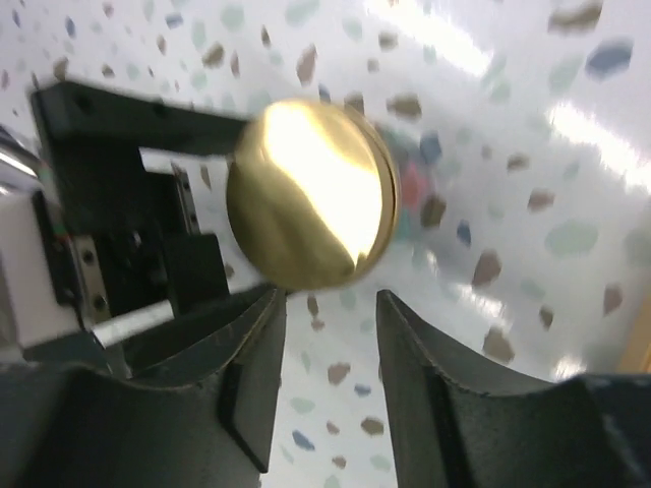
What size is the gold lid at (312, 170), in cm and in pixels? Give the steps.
True span ~ 7.8 cm
Edges: (312, 102), (312, 289)
Span in the image = 289 - 102 = 187 px
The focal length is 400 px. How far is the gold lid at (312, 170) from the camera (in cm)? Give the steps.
Distance from the camera = focal length * true span / span in the image = 400 * 7.8 / 187 = 16.7 cm
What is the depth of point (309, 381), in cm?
27.0
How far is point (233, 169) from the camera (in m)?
0.186
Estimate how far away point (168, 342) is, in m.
0.171
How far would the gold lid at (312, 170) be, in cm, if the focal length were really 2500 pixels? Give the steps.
Distance from the camera = focal length * true span / span in the image = 2500 * 7.8 / 187 = 104.3 cm
